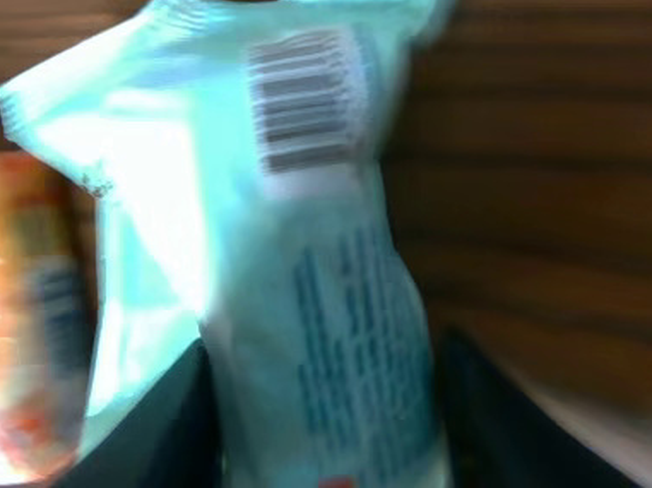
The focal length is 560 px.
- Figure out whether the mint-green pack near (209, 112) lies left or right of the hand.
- left
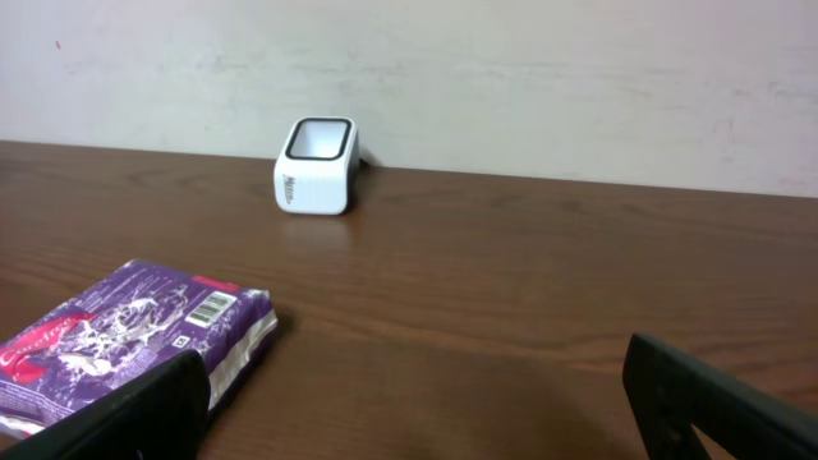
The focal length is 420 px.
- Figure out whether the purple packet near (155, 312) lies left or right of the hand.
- left
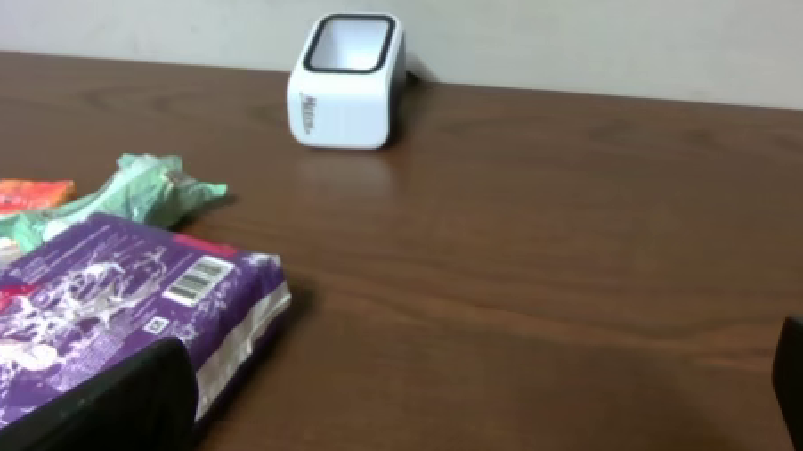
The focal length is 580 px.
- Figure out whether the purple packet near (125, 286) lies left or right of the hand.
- left
